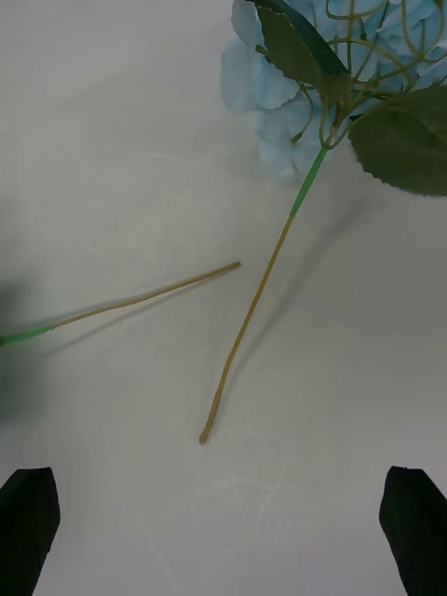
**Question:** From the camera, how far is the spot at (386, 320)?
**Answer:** approx. 235 mm

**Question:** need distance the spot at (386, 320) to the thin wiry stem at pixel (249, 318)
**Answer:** approx. 89 mm

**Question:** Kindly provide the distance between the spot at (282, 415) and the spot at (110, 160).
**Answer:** approx. 229 mm

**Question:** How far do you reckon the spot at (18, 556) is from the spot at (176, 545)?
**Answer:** approx. 193 mm

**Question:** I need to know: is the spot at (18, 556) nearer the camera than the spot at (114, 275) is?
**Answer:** yes

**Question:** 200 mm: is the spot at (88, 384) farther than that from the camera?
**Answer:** yes

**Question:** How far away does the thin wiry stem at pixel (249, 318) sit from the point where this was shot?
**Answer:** approx. 252 mm

